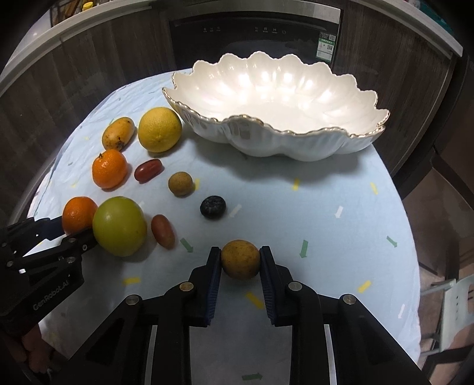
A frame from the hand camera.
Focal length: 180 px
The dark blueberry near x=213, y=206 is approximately 2.1 centimetres in width.
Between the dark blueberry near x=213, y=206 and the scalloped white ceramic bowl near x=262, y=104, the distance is 18.8 centimetres.
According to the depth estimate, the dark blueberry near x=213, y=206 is 14.7 centimetres from the camera.
